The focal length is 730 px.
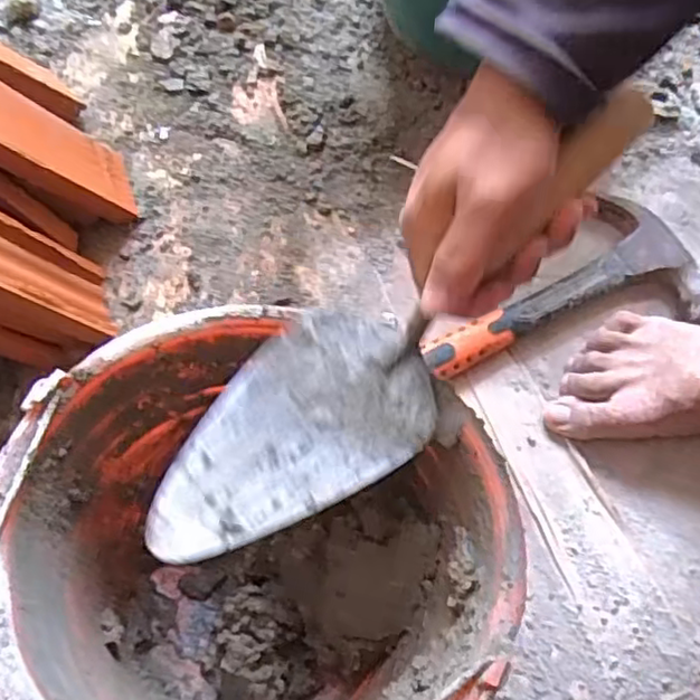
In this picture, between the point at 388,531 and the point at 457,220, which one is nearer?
the point at 457,220

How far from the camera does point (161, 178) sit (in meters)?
0.594

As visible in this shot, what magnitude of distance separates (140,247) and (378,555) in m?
0.310

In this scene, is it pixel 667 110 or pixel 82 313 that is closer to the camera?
pixel 82 313

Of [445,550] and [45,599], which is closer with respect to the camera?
[45,599]

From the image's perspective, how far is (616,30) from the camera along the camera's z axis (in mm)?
297

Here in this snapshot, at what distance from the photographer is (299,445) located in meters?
0.348

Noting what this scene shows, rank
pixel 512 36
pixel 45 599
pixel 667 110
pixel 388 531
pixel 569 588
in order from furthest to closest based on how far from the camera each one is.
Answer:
pixel 667 110 > pixel 569 588 > pixel 388 531 > pixel 45 599 > pixel 512 36

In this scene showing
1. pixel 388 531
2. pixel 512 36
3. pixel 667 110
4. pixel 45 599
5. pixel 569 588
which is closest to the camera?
pixel 512 36

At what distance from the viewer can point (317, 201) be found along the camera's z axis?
1.909 feet

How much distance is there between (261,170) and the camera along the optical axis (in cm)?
59.4

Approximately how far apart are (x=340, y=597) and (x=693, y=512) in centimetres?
25.9

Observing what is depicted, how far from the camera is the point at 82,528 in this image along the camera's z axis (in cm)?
39.4

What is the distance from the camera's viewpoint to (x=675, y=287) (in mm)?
537

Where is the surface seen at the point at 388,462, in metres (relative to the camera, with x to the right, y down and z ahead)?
(0.018, 0.053, 0.349)

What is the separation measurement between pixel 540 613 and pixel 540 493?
77 millimetres

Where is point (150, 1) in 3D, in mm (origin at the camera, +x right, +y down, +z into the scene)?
(-176, -308, 649)

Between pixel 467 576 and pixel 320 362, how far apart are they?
0.126 meters

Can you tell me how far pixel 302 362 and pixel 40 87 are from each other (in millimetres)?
357

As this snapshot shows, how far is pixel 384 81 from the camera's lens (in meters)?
0.614

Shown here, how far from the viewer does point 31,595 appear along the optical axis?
0.332 m

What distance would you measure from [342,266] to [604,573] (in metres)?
0.285

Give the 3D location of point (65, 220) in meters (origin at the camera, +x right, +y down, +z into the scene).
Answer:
(-0.210, -0.096, 0.543)
